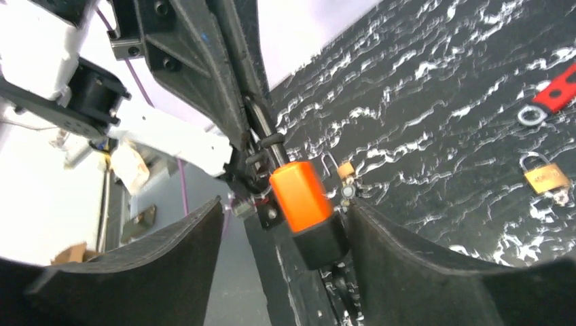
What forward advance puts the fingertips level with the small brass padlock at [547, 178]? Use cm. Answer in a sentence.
To be level with the small brass padlock at [547, 178], the gripper must still advance 14.7 cm.

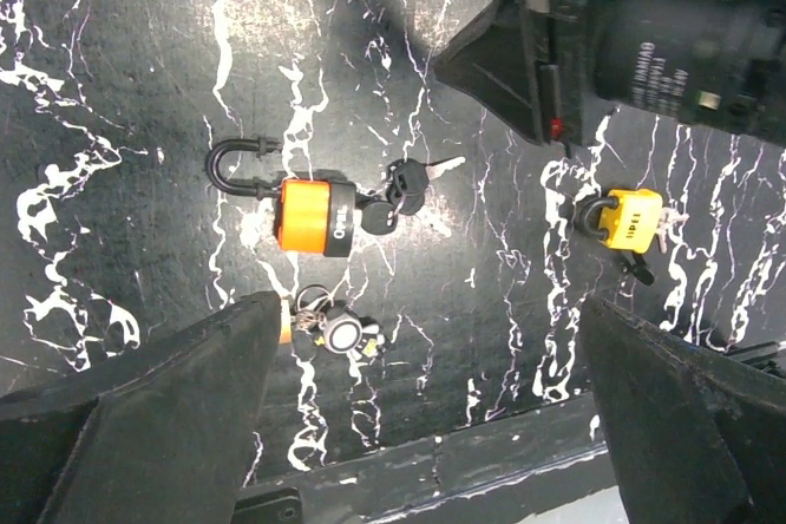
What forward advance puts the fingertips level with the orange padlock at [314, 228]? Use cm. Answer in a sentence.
To be level with the orange padlock at [314, 228], the gripper must still advance 11.7 cm.

